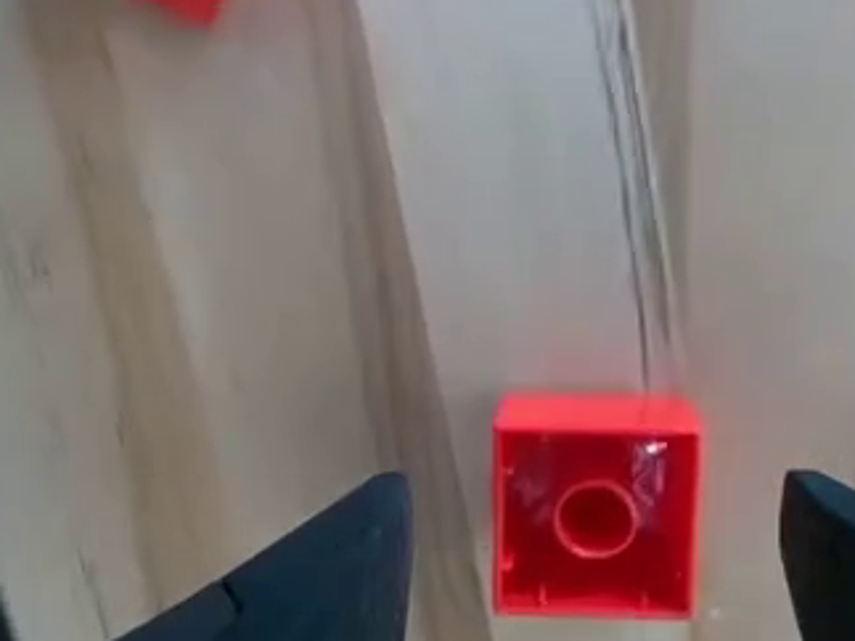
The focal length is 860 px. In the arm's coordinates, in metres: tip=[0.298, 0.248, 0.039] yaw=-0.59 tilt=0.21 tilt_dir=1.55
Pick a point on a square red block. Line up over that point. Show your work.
Square red block: pixel (591, 509)
Spot straight below the gripper: (611, 453)
Offset right in the image ≈ -0.002 m
Offset up in the image ≈ -0.009 m
Image right, in the arm's axes = (cos(yaw), sin(yaw)) = (cos(-0.59), sin(-0.59)) = (0.831, -0.556)
Image up, in the arm's axes = (-sin(yaw), cos(yaw)) = (0.556, 0.831)
Move = offset right × image right + offset up × image up = -0.002 × (0.831, -0.556) + (-0.009) × (0.556, 0.831) = (-0.007, -0.006) m
New position = tip + move = (0.298, 0.248) + (-0.007, -0.006) = (0.291, 0.242) m
Length of the move = √((-0.007)² + (-0.006)²) = 0.009 m
Lined up already (within 0.02 m)? 0.009 < 0.02, so yes
